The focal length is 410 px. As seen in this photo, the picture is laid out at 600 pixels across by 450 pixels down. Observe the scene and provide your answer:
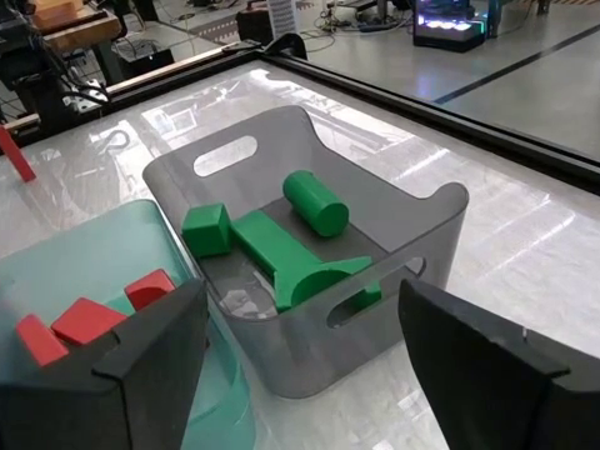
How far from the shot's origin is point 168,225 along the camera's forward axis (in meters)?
0.261

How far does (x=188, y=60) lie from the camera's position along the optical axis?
29.86 inches

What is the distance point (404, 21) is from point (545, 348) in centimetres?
380.1

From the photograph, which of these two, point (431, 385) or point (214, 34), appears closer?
point (431, 385)

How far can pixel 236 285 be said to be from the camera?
29.6 centimetres

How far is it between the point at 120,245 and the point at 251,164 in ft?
0.407

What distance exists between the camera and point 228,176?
13.23 inches

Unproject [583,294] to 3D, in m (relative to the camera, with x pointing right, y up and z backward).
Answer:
(0.163, -0.040, -0.246)

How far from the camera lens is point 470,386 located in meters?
0.079

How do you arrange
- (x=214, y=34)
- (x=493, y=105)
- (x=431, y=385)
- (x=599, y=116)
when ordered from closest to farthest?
(x=431, y=385)
(x=599, y=116)
(x=493, y=105)
(x=214, y=34)

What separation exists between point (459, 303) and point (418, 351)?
16 millimetres

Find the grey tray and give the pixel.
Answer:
(420, 256)

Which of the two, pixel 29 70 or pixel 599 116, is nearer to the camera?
pixel 29 70

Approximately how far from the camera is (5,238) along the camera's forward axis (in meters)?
0.409

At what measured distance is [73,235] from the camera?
0.270 metres

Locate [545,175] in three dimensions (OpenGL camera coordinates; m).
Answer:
(0.195, 0.039, -0.338)

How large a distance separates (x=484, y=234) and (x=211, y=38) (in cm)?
350.3

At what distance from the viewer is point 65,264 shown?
276mm
